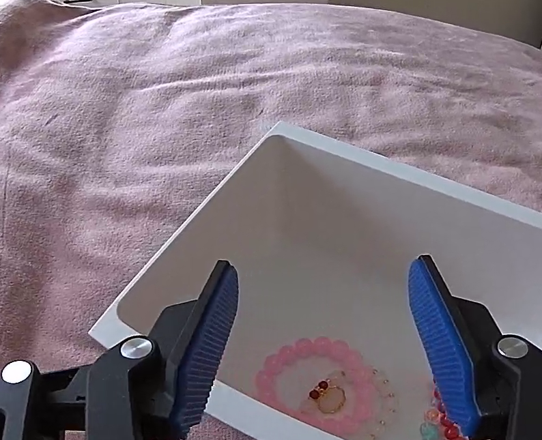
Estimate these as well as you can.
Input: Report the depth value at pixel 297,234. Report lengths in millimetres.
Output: Around 324 mm.
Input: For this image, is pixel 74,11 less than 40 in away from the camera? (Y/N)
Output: Y.
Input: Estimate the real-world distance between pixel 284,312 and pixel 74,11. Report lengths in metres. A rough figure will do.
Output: Around 0.64 m.
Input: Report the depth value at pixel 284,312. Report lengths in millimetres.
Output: Around 289 mm.
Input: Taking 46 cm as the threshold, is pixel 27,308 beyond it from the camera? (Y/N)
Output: N.
